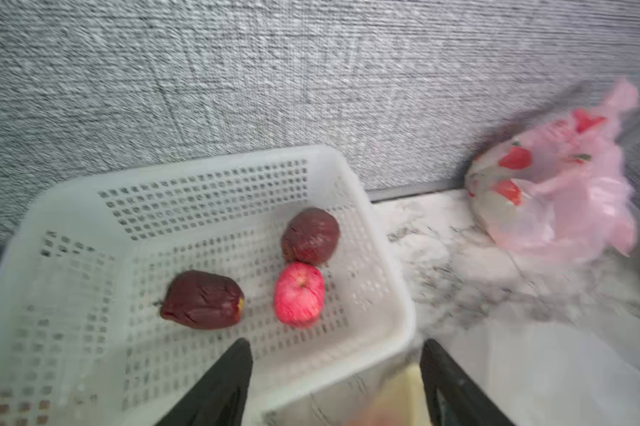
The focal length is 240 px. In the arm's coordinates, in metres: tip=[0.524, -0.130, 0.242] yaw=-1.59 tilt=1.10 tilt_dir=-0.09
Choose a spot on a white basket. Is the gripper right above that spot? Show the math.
White basket: pixel (390, 276)
Going straight down, the gripper lands at: (310, 377)
Gap right in the picture: about 0.080 m
Gap up in the picture: about 0.084 m
Picture right, in the arm's axes = (cos(yaw), sin(yaw)) = (cos(-1.59), sin(-1.59)) = (-0.019, -1.000)
Picture up, in the arm's axes = (-sin(yaw), cos(yaw)) = (1.000, -0.019)
Move = gap right * picture right + gap up * picture up = 0.080 * (-0.019, -1.000) + 0.084 * (1.000, -0.019) = (0.082, -0.082) m
Goal = tip + move = (0.524, -0.130) + (0.082, -0.082) = (0.606, -0.212) m
Distance to move = sqrt(0.082^2 + (-0.082)^2) = 0.116 m
Lined up (within 0.02 m)? 0.116 >= 0.02, so no
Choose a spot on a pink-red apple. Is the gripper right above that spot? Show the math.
Pink-red apple: pixel (299, 294)
Going straight down, the gripper lands at: (310, 377)
Gap right in the picture: about -0.013 m
Gap up in the picture: about 0.073 m
Picture right, in the arm's axes = (cos(yaw), sin(yaw)) = (cos(-1.59), sin(-1.59)) = (-0.019, -1.000)
Picture up, in the arm's axes = (-sin(yaw), cos(yaw)) = (1.000, -0.019)
Move = gap right * picture right + gap up * picture up = -0.013 * (-0.019, -1.000) + 0.073 * (1.000, -0.019) = (0.073, 0.012) m
Goal = tip + move = (0.524, -0.130) + (0.073, 0.012) = (0.597, -0.118) m
Distance to move = sqrt(0.073^2 + 0.012^2) = 0.074 m
Lined up (within 0.02 m)? 0.074 >= 0.02, so no
